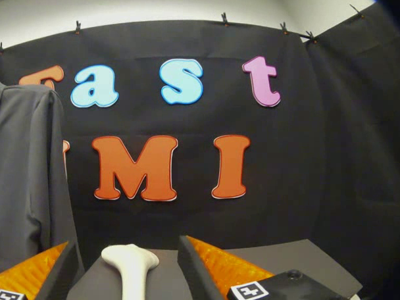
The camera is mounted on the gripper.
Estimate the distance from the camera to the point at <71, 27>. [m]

1.041

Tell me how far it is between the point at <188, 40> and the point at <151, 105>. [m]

0.463

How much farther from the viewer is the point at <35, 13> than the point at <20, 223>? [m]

0.767

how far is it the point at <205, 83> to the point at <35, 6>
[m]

1.617

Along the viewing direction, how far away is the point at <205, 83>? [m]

0.999

